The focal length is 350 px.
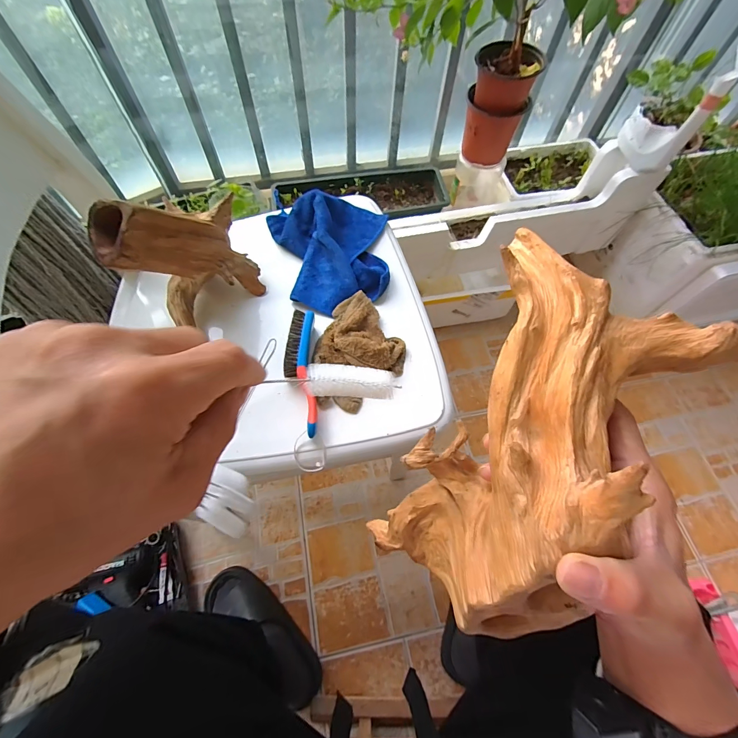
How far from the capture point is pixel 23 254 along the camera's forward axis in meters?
0.44

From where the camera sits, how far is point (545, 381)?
0.663ft

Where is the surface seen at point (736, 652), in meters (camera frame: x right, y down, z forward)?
(0.600, 0.463, 0.578)

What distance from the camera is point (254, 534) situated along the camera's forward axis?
71.7 centimetres

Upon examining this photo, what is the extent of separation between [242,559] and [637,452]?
715mm

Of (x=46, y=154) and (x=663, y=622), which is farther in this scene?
(x=46, y=154)

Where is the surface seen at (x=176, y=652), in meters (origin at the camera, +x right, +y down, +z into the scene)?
(-0.172, 0.254, 0.317)

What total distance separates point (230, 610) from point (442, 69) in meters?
1.26

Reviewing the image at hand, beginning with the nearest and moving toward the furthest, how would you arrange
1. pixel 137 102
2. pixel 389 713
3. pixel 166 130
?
pixel 389 713 < pixel 137 102 < pixel 166 130

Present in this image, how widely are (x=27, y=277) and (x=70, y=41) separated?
58.0 cm

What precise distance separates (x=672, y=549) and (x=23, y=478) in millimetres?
278

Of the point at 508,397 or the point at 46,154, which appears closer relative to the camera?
the point at 508,397

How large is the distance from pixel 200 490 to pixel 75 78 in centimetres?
101.0

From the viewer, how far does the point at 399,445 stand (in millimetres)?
414

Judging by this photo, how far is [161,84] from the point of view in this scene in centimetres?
80.3

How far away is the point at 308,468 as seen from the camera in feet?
1.30

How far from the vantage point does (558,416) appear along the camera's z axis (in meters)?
0.19

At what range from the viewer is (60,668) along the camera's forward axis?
0.484 feet

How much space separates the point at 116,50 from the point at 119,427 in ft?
3.31

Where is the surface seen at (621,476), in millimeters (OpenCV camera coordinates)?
(105, 44, 146)

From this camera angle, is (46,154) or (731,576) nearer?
(46,154)

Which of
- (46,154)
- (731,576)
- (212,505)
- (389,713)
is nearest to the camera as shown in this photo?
(212,505)

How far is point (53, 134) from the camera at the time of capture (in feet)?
1.28
